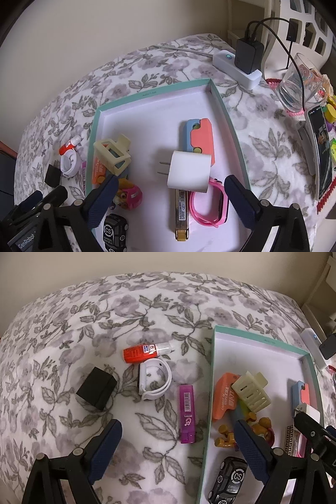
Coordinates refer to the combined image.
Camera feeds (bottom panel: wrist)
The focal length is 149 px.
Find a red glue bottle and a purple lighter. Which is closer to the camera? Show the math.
Red glue bottle: pixel (141, 354), depth ≈ 21.6 cm
Purple lighter: pixel (187, 412), depth ≈ 18.9 cm
Compare the depths: 18.9 < 21.6
Closer: purple lighter
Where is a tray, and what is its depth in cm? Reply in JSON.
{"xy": [261, 337], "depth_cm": 23.0}
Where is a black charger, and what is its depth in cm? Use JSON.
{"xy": [96, 388], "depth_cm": 18.2}
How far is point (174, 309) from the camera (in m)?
0.284
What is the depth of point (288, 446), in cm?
16.2
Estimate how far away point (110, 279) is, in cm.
35.5
